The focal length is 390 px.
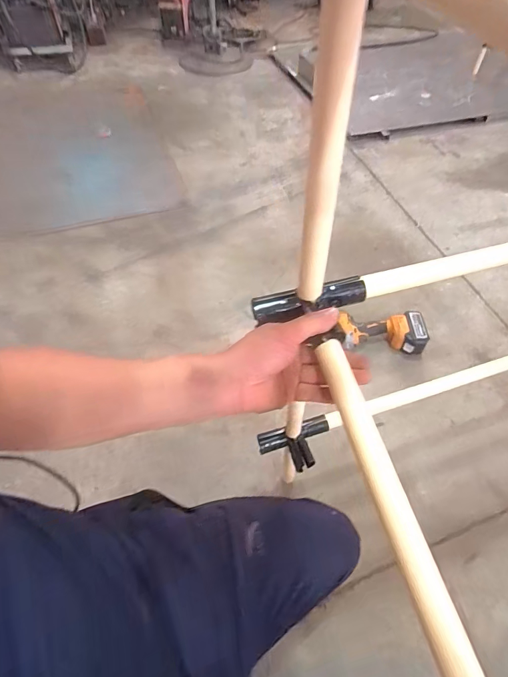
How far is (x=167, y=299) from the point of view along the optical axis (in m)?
1.236

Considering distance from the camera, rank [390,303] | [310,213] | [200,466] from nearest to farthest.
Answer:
1. [310,213]
2. [200,466]
3. [390,303]

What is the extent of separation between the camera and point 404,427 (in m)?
0.970

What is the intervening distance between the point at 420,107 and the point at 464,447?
1.996m

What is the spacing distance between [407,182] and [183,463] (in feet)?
4.953

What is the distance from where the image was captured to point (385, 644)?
2.352ft

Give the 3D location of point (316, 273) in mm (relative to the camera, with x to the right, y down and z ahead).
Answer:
(67, -68, 405)

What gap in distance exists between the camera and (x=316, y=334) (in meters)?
0.394

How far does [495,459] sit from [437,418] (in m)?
0.159

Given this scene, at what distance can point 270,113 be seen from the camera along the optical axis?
2.069 m

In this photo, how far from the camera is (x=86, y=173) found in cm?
166.6

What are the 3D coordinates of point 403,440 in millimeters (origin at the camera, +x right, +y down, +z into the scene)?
(372, 253, 950)

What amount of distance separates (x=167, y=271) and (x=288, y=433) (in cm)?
79.2

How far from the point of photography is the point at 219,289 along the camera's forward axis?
4.101 feet

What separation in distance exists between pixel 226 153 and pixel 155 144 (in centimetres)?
32.1

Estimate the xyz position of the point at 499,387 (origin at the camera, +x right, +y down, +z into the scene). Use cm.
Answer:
(67.3, 13.3, 102.7)

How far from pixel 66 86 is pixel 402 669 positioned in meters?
2.989

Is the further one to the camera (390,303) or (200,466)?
(390,303)

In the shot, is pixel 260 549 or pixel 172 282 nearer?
pixel 260 549

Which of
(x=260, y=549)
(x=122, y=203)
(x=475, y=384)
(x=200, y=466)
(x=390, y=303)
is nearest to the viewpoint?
(x=260, y=549)

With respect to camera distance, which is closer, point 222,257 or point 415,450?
point 415,450

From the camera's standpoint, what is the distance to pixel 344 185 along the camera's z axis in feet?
5.208

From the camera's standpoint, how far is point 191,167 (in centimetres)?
165.8
